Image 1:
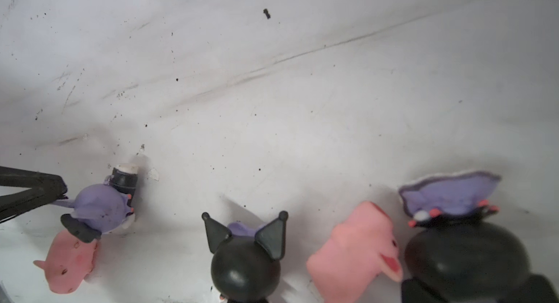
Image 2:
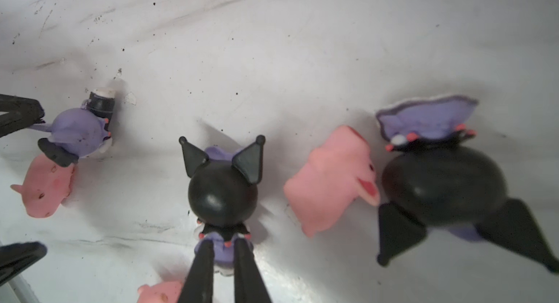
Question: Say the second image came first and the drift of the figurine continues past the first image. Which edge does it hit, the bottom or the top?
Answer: the bottom

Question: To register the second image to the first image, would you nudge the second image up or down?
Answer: down

